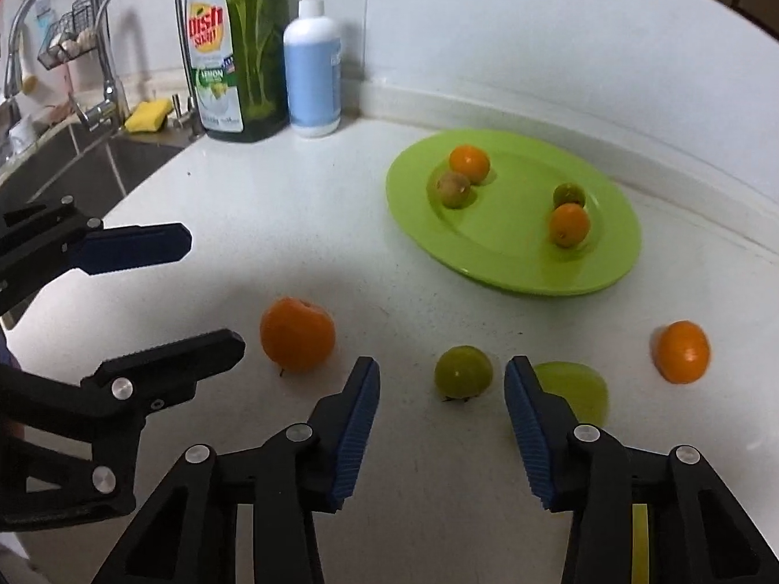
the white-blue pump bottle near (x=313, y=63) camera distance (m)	0.295
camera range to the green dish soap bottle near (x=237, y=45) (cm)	26.2
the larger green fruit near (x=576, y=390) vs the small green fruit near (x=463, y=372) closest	larger green fruit
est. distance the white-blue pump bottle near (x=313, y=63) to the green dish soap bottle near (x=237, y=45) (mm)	85
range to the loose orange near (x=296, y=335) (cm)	16.3
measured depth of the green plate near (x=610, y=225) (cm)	28.5
